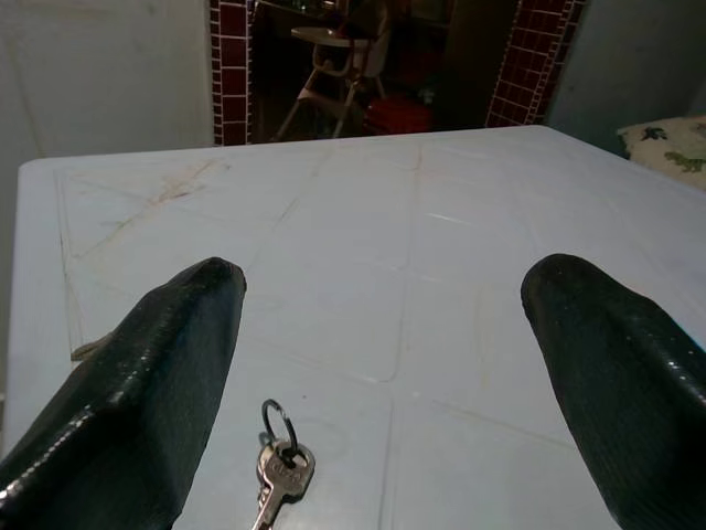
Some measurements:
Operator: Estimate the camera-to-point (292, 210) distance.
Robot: around 0.400 metres
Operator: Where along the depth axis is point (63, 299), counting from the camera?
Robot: around 0.265 metres
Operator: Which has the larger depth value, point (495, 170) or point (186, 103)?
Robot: point (186, 103)
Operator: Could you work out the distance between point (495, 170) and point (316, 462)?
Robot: around 0.467 metres
